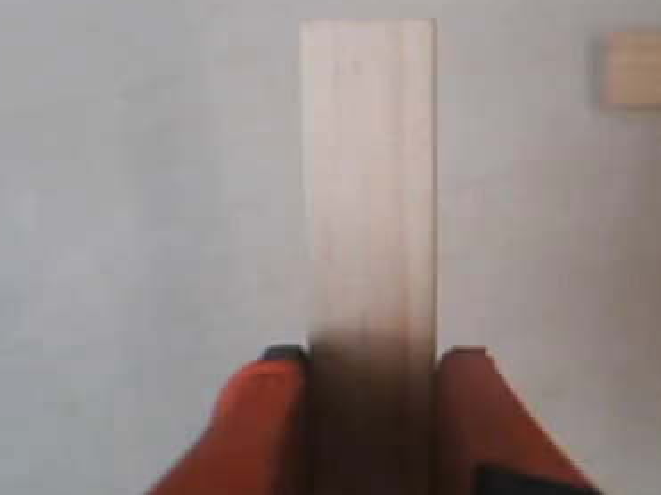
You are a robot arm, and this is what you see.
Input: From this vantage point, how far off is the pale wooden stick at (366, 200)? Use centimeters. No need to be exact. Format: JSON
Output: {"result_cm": 10}
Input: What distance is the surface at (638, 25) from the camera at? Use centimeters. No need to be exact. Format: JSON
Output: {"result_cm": 21}
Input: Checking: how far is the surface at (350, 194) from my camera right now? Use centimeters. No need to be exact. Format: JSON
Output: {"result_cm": 10}
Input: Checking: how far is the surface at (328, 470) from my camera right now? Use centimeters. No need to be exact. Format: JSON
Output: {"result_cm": 9}
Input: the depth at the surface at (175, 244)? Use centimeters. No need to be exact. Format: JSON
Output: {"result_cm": 20}
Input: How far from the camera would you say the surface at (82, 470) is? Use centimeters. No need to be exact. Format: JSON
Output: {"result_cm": 20}
